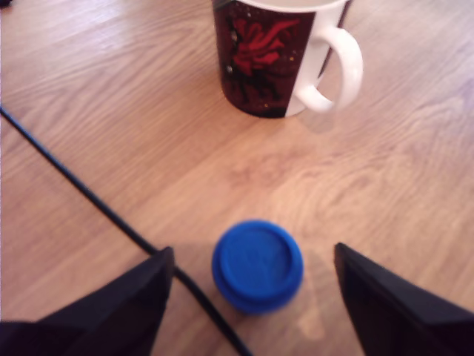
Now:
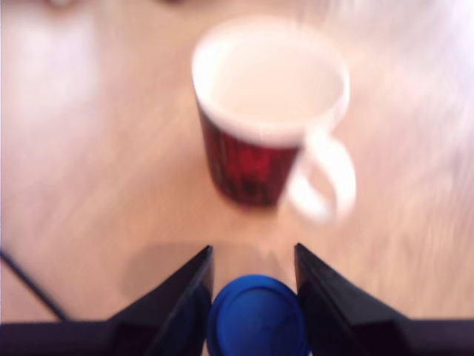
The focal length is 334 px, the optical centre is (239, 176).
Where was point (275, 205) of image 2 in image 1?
[283, 108]
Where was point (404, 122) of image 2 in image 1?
[417, 52]
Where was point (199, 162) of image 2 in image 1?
[212, 74]
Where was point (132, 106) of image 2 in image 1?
[149, 25]
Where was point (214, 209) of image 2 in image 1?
[224, 114]
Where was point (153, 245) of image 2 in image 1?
[164, 140]
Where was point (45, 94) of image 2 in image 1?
[68, 11]
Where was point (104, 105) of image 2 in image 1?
[123, 23]
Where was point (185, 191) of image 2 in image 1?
[197, 98]
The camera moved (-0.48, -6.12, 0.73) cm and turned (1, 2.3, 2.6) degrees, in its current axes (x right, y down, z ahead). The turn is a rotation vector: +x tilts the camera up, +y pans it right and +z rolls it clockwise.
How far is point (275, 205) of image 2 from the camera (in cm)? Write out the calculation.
Same point in image 1: (283, 108)
Lens distortion: small
Corrected for the turn = (283, 108) rotated by (-1, -2.3, -2.6) degrees = (266, 113)
Shift in y = 113 − 205 = -92 px
Pixels from centre = 113 − 176 = -63 px
Depth = (focal length × move down − pixels from centre × move ahead) / shift = (334 × (-6.12) − (-63) × 0.73) / (-92) = (-2044.08 − (-45.99)) / (-92) = -1998.09 / (-92) = 21.7 cm
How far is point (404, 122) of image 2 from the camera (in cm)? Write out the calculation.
Same point in image 1: (417, 52)
Lens distortion: small
Corrected for the turn = (417, 52) rotated by (-1, -2.3, -2.6) degrees = (394, 54)
Shift in y = 54 − 122 = -68 px
Pixels from centre = 54 − 176 = -122 px
Depth = (focal length × move down − pixels from centre × move ahead) / shift = (334 × (-6.12) − (-122) × 0.73) / (-68) = (-2044.08 − (-89.06)) / (-68) = -1955.02 / (-68) = 28.8 cm
